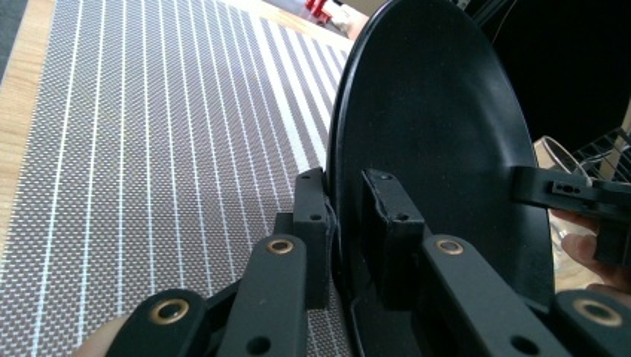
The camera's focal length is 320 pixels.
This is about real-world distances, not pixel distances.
### Can you measure the spot at 70,130 to the spot at 164,253?
Roughly 3.2 inches in a straight line.

### what is distance of the spot at 113,142 to the camera
Roughly 6.9 inches from the viewpoint.

### How far is the spot at 70,130 from me, looking through this camera?
Looks like 6.5 inches.

### Measured from the camera, is the spot at 73,18 farther than the spot at 326,57? (yes/no)
No

### I'd like the distance from the camera to the spot at 167,104.
Looks like 8.2 inches.

### Check whether the distance from the camera to the spot at 164,253 exceeds 8 inches. (yes/no)
No

### How far off is the spot at 415,51 from whoever took this picture?
I'd say 6.8 inches.

